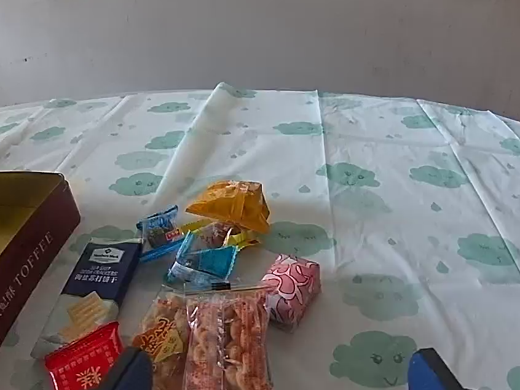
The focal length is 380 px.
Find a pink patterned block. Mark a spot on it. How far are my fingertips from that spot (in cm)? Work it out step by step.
Where the fingertips would meet: pixel (280, 350), depth ≈ 12.9 cm
Pink patterned block: pixel (293, 290), depth ≈ 24.9 cm
Ahead = object depth - fingertip depth = 24.9 - 12.9 = 12.0 cm
Right of the fingertips ≈ 0.9 cm
Down from the fingertips ≈ -0.7 cm
Distance = √(ahead² + right² + down²) = √(12.0² + 0.9² + (-0.7)²) = 12.1 cm
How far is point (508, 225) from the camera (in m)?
0.338
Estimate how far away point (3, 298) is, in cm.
23.7
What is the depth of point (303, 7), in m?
0.999
